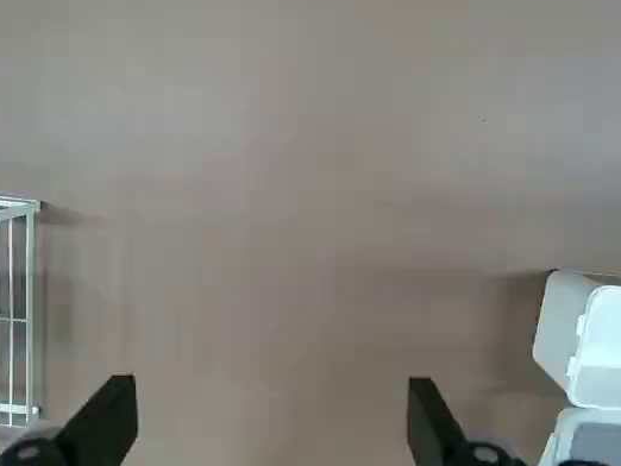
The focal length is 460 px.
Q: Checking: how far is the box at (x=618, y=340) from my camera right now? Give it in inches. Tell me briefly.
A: The box at (x=618, y=340) sits about 24.9 inches away.
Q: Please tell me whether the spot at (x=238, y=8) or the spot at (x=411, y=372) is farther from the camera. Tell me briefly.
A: That would be the spot at (x=411, y=372).
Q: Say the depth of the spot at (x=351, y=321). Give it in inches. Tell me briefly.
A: It's about 24.9 inches away.
